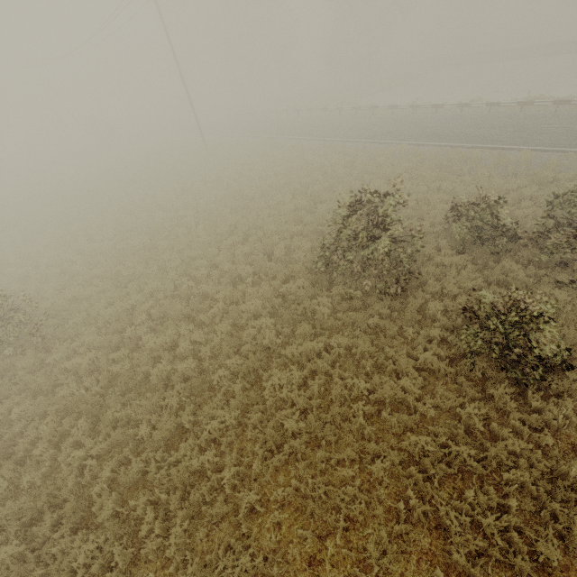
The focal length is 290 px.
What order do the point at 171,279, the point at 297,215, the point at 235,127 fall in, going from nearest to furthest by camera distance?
1. the point at 171,279
2. the point at 297,215
3. the point at 235,127

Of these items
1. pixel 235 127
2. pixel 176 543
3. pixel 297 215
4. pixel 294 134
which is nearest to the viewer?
pixel 176 543

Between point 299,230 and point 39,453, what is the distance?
1145 cm

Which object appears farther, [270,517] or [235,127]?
[235,127]

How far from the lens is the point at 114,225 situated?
1836cm

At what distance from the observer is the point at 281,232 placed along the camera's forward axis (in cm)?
1395

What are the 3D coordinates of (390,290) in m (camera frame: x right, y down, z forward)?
(3.22, 0.07, 9.08)

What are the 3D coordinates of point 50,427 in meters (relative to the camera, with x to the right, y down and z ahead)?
(-6.17, 3.60, 7.46)

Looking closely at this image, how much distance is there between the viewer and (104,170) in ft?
97.4

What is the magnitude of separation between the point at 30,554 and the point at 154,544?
2427 mm

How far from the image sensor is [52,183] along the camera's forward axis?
2981 centimetres

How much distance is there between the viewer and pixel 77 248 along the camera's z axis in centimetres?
1545

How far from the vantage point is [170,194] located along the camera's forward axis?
21.1m

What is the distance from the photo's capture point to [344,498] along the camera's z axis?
5602mm

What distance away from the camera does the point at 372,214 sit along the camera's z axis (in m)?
9.23

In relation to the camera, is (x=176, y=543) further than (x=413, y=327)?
No

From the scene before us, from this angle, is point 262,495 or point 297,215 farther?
point 297,215

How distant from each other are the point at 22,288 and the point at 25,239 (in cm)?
776

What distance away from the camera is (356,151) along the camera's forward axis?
68.4 feet
